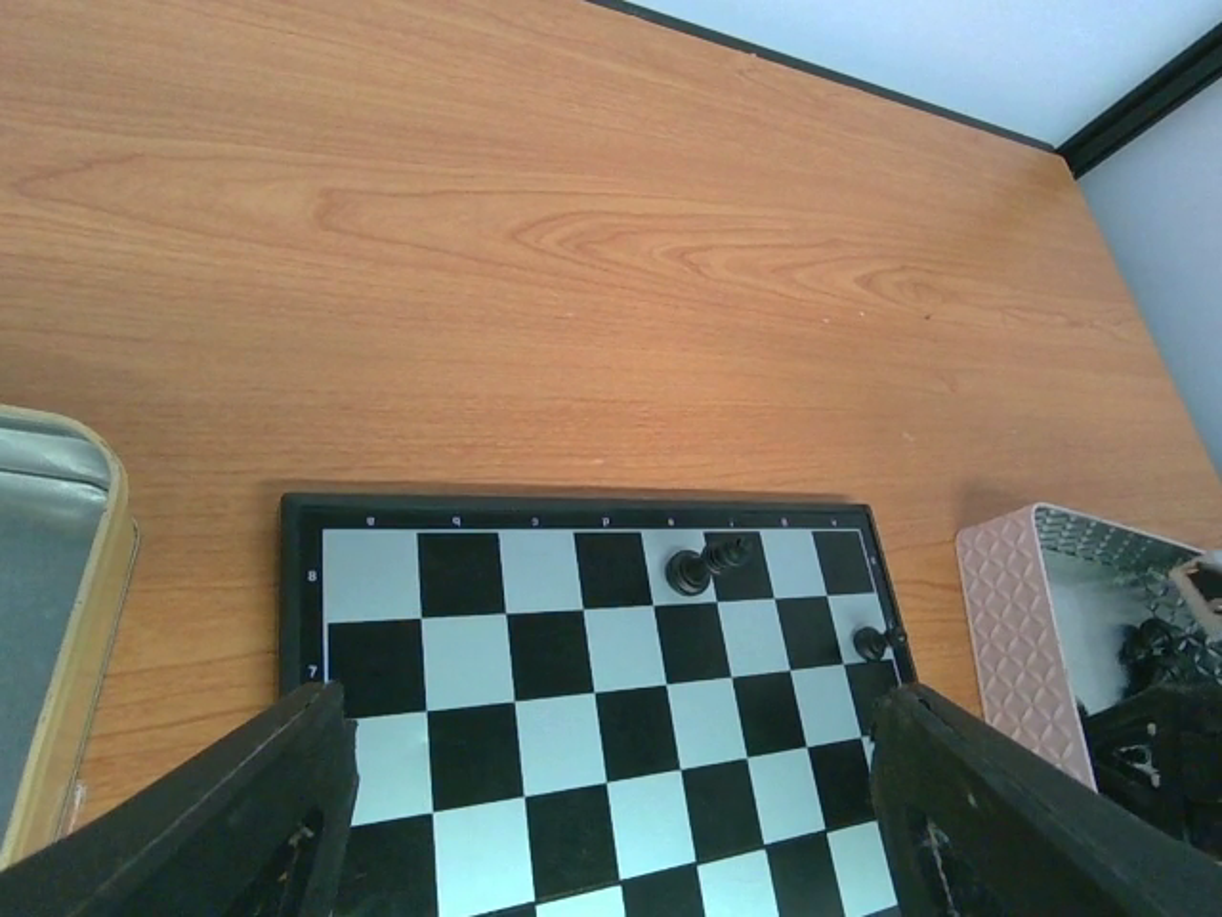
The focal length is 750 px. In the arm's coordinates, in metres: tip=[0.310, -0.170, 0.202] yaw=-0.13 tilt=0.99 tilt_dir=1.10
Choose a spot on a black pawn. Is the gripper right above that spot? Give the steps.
Black pawn: at (690, 572)
Spot straight below the gripper: (367, 799)
Error right in the picture: about 0.115 m
Error up in the picture: about 0.087 m
Picture right, in the arm's axes = (cos(yaw), sin(yaw)) = (cos(-0.13), sin(-0.13)) = (0.992, -0.130)
Picture up, in the arm's axes = (-sin(yaw), cos(yaw)) = (0.130, 0.992)
Move = error right * picture right + error up * picture up = 0.115 * (0.992, -0.130) + 0.087 * (0.130, 0.992) = (0.125, 0.071) m
Target = tip + move = (0.310, -0.170) + (0.125, 0.071) = (0.435, -0.099) m
Length of the move = sqrt(0.125^2 + 0.071^2) = 0.144 m
Lined up (within 0.02 m)? 0.144 >= 0.02, so no
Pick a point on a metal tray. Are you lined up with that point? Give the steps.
Metal tray: at (65, 520)
Spot straight below the gripper: (367, 799)
Error right in the picture: about -0.104 m
Error up in the picture: about 0.080 m
Picture right, in the arm's axes = (cos(yaw), sin(yaw)) = (cos(-0.13), sin(-0.13)) = (0.992, -0.130)
Picture up, in the arm's axes = (-sin(yaw), cos(yaw)) = (0.130, 0.992)
Move = error right * picture right + error up * picture up = -0.104 * (0.992, -0.130) + 0.080 * (0.130, 0.992) = (-0.093, 0.093) m
Target = tip + move = (0.310, -0.170) + (-0.093, 0.093) = (0.217, -0.077) m
Length of the move = sqrt((-0.093)^2 + 0.093^2) = 0.132 m
Lined up (within 0.02 m)? 0.132 >= 0.02, so no
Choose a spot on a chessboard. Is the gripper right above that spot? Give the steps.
Chessboard: at (592, 740)
Spot straight below the gripper: (367, 799)
Error right in the picture: about 0.078 m
Error up in the picture: about 0.021 m
Picture right, in the arm's axes = (cos(yaw), sin(yaw)) = (cos(-0.13), sin(-0.13)) = (0.992, -0.130)
Picture up, in the arm's axes = (-sin(yaw), cos(yaw)) = (0.130, 0.992)
Move = error right * picture right + error up * picture up = 0.078 * (0.992, -0.130) + 0.021 * (0.130, 0.992) = (0.080, 0.011) m
Target = tip + move = (0.310, -0.170) + (0.080, 0.011) = (0.390, -0.159) m
Length of the move = sqrt(0.080^2 + 0.011^2) = 0.081 m
Lined up (within 0.02 m)? 0.081 >= 0.02, so no
